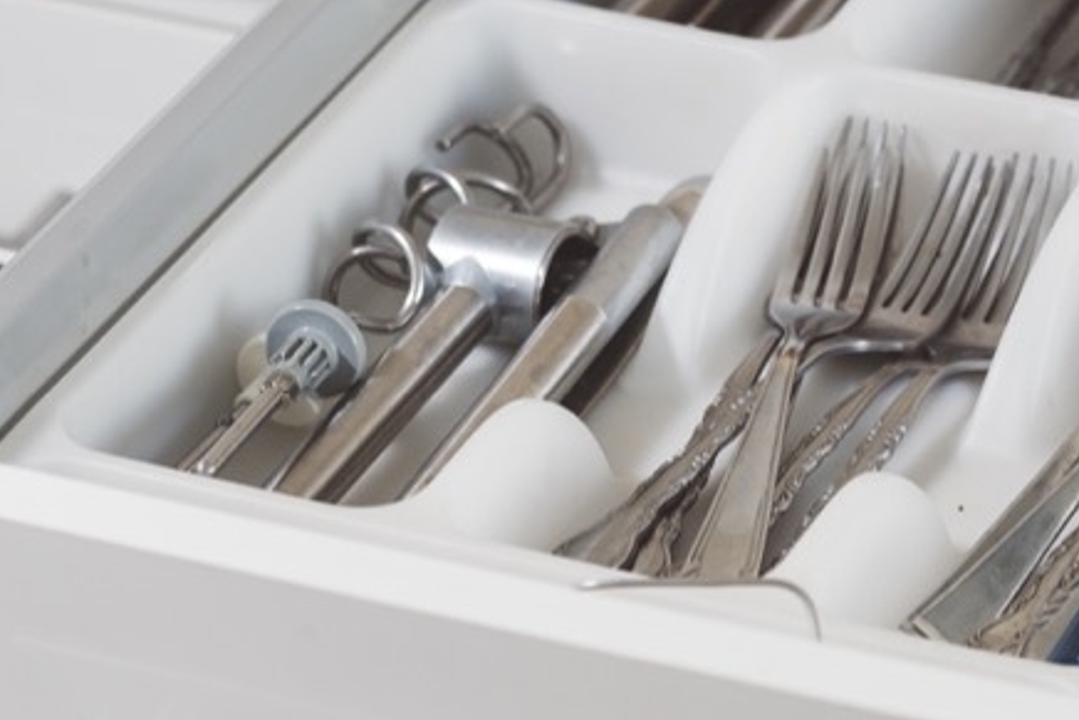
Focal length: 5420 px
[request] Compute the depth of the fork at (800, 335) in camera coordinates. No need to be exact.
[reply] Around 129 centimeters.
